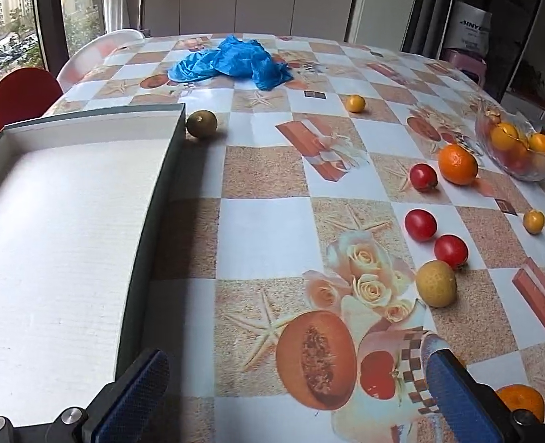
Prompt: How far does the camera sit from the spot at pixel (56, 206), in cm? Leave out the unit.
Response: 19.6

Prompt: The spot at pixel (329, 137) is how far from the spot at pixel (368, 133), in cm? Leave out the unit.
Response: 4.7

Prompt: Any idea how far the spot at pixel (305, 191) is from the spot at pixel (208, 423), in cm? Leave out the unit.
Response: 16.5

Prompt: Straight-line distance, the spot at pixel (427, 429) to the spot at pixel (415, 321), in cm? Leave out the unit.
Response: 6.3

Prompt: From where the camera sits, does the spot at pixel (368, 133) lie nearer than the spot at pixel (208, 423)? (yes/no)
Response: no

Prompt: How much extra depth does the spot at pixel (305, 191) have over the spot at pixel (427, 429), in cm? Leave out the unit.
Response: 11.1

